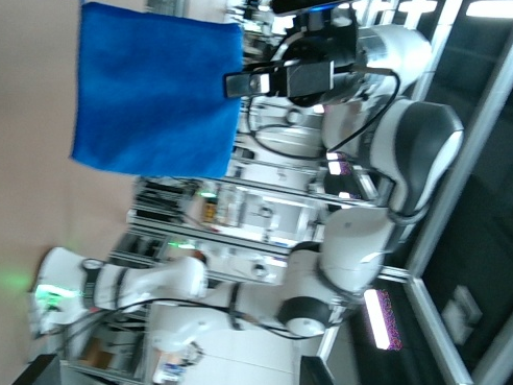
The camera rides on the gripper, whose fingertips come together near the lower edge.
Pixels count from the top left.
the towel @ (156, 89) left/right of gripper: Left
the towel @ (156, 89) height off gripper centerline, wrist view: 18.4 cm up
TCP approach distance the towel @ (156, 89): 27.9 cm
